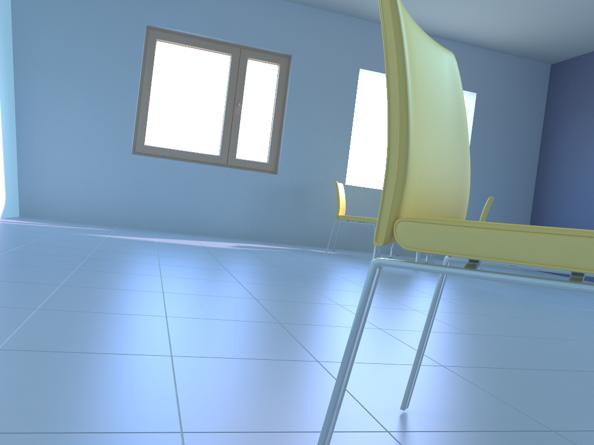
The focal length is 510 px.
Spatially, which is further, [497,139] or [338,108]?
[497,139]

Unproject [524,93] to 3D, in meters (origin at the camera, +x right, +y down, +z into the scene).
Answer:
(2.72, -1.55, 6.16)

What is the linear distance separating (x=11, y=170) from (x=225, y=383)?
4284 mm

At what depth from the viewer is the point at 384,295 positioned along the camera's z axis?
99.6 inches

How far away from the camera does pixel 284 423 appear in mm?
874

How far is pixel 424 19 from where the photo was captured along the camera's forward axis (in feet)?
17.5

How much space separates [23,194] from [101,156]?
77 centimetres

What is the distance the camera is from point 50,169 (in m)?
4.79

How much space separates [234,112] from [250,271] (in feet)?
9.34

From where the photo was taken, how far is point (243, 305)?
6.08 ft

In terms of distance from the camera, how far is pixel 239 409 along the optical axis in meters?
0.91

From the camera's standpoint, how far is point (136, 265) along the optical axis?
2522mm

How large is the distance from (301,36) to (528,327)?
4.12 meters

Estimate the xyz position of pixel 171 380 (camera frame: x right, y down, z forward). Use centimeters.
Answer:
(-25, 31, 101)

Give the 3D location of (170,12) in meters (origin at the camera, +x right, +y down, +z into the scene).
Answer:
(-1.23, -2.04, 5.00)

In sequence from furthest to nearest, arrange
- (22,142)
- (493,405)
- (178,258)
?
(22,142) → (178,258) → (493,405)

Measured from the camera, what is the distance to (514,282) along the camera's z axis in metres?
0.57

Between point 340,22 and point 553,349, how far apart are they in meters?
4.54

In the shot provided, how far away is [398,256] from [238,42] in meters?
2.82

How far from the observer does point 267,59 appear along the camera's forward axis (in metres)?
5.34

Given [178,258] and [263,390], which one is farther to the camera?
[178,258]

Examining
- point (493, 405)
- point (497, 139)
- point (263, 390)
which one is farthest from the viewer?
point (497, 139)

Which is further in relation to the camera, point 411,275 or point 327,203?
point 327,203
